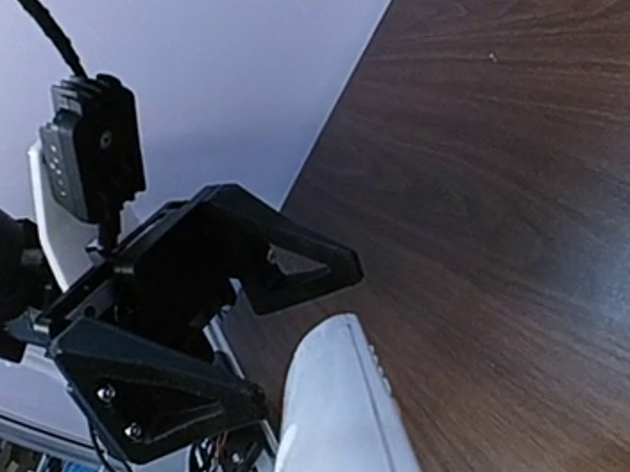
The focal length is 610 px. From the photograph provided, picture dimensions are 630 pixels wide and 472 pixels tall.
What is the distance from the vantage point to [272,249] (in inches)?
11.39

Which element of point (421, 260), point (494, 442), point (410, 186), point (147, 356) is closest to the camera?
point (147, 356)

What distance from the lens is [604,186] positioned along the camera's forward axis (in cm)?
35.2

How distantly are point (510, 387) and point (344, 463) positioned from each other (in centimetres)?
30.7

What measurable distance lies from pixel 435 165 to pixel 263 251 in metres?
0.28

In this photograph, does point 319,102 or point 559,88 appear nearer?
point 559,88

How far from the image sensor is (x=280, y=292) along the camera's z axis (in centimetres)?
28.3

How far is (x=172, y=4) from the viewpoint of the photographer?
717 mm

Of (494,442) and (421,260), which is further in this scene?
(421,260)

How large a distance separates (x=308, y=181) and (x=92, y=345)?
54.9cm

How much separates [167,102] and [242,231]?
1.739 feet

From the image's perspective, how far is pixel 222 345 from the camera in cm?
76.5

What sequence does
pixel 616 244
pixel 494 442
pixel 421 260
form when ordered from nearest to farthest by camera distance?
pixel 616 244 → pixel 494 442 → pixel 421 260

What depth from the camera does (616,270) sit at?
32.2 centimetres

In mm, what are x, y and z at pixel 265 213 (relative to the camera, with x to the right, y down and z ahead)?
(-22, -10, 268)

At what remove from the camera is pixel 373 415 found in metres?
0.09

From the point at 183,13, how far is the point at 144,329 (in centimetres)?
57.7

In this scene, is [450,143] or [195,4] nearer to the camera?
[450,143]

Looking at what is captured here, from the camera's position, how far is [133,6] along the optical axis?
70.0 centimetres

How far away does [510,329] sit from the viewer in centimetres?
37.7

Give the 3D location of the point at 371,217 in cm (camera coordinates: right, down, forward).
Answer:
(5.4, -1.8, 58.2)

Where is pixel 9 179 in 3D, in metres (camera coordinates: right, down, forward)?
(-0.390, -0.066, 0.708)

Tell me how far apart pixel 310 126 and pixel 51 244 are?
24.24 inches
